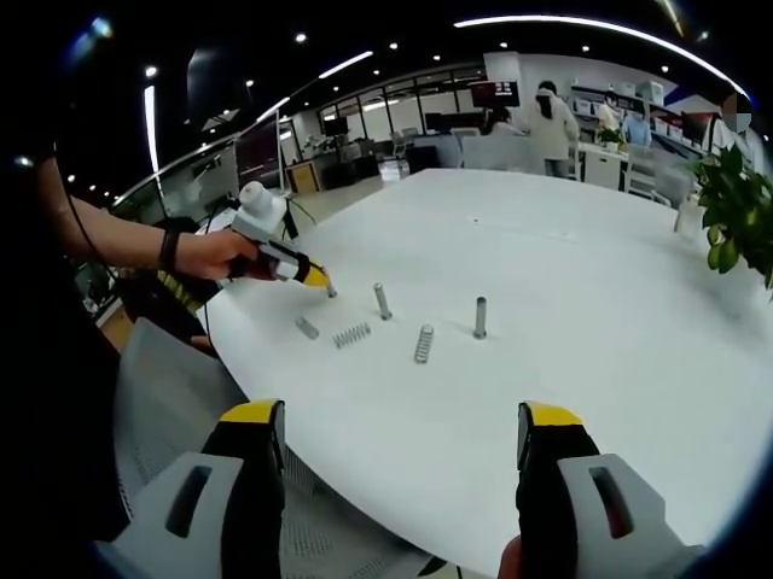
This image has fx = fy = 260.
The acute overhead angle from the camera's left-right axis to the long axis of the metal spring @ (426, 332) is 73°.
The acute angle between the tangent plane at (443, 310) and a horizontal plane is 0°.
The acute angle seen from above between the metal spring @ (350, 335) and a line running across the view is 28°.
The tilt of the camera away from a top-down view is 55°.
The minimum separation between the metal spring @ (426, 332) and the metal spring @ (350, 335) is 72 millimeters.
